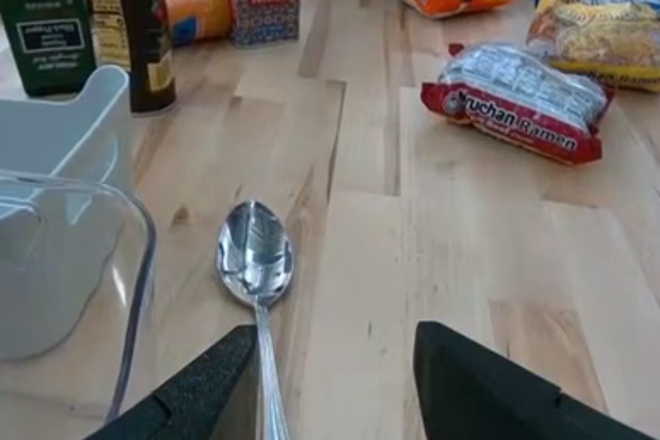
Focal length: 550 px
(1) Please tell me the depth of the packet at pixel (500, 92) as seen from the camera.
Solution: The depth is 14.7 in.
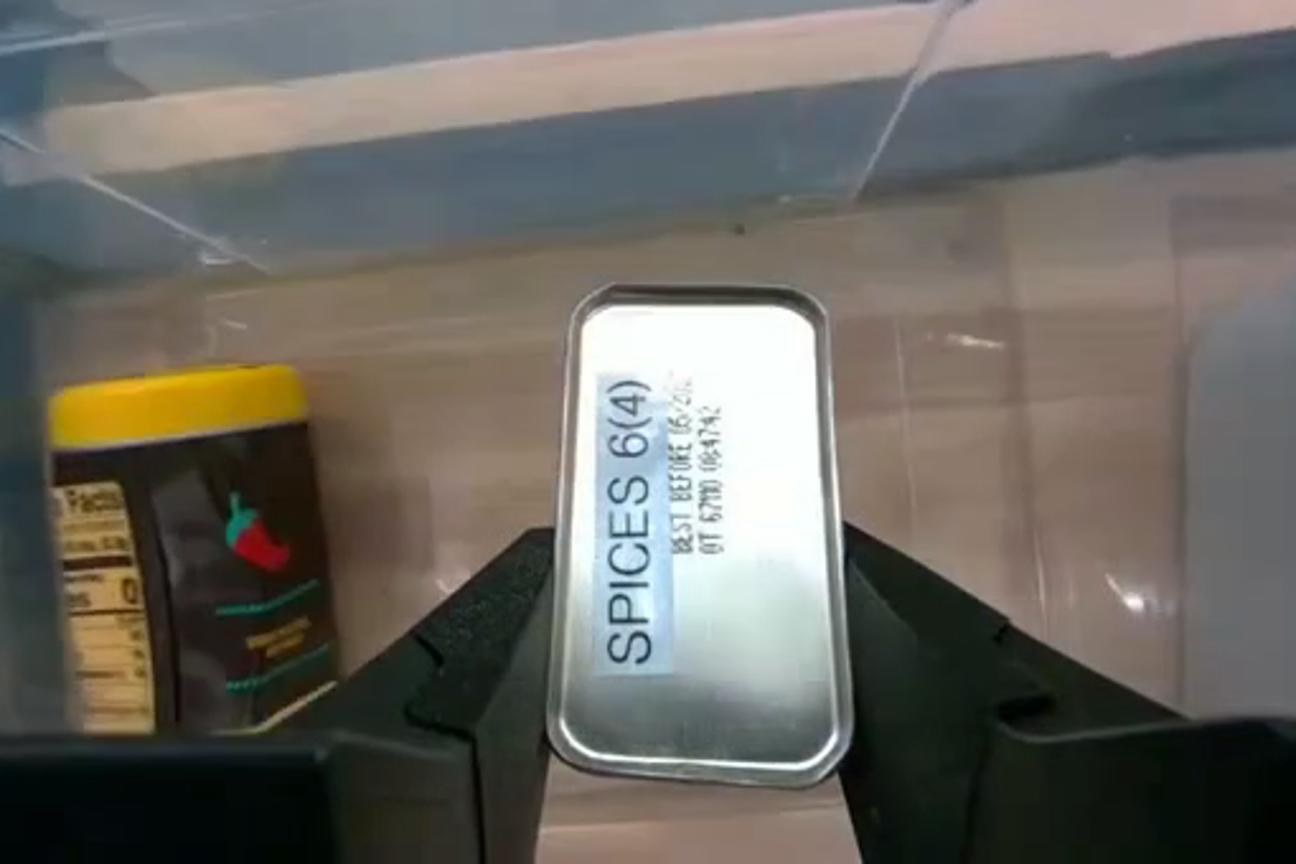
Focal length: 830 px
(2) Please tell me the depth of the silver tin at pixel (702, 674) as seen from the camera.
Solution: The depth is 3.4 in.
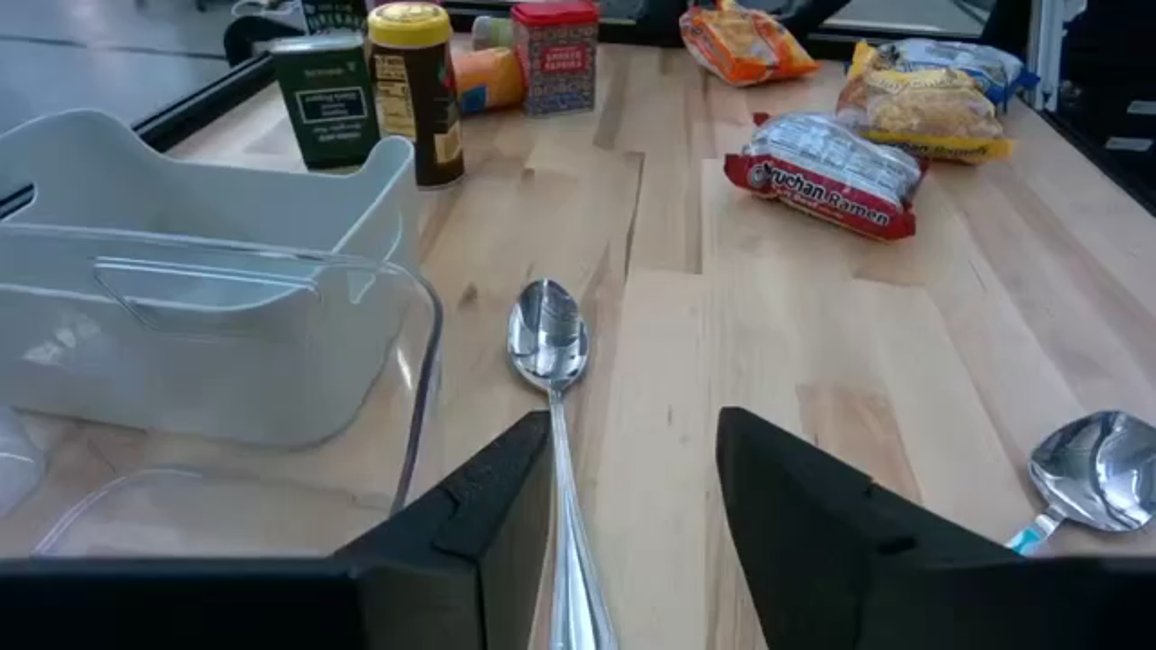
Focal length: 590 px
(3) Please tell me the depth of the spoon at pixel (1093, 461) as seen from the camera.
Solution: The depth is 9.0 in.
